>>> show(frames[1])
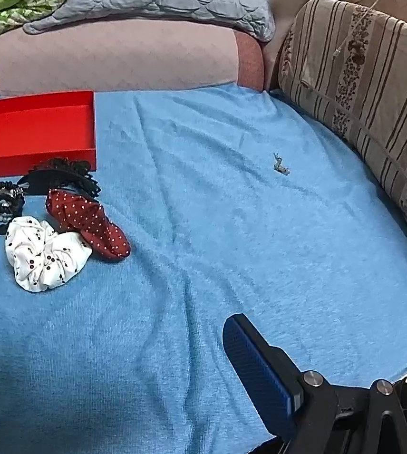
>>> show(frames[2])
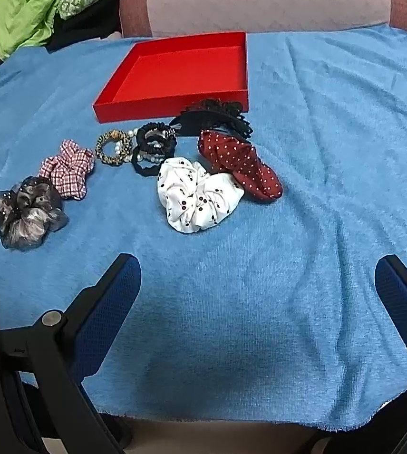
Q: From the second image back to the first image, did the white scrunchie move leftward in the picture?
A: yes
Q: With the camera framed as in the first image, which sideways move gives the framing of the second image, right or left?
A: left
